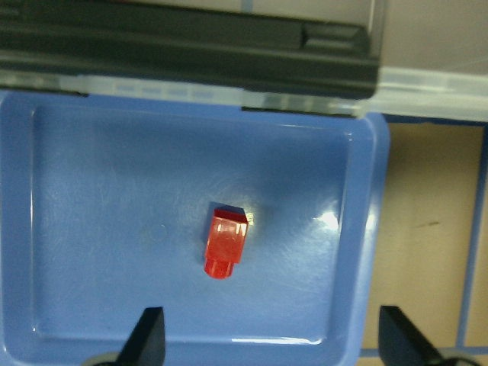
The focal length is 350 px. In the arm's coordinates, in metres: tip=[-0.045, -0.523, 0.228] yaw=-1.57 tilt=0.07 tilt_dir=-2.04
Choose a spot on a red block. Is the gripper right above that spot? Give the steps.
Red block: pixel (229, 225)
Spot straight below the gripper: (247, 221)
Gap right in the picture ≈ -0.017 m
Gap up in the picture ≈ -0.002 m
Picture right, in the arm's axes = (cos(yaw), sin(yaw)) = (cos(-1.57), sin(-1.57)) = (0.001, -1.000)
Picture up, in the arm's axes = (-sin(yaw), cos(yaw)) = (1.000, 0.001)
Move = gap right * picture right + gap up * picture up = -0.017 * (0.001, -1.000) + (-0.002) * (1.000, 0.001) = (-0.002, 0.017) m
New position = tip + move = (-0.045, -0.523) + (-0.002, 0.017) = (-0.047, -0.506) m
Length of the move = sqrt((-0.002)^2 + 0.017^2) = 0.017 m
Lined up (within 0.02 m)? 0.017 < 0.02, so yes
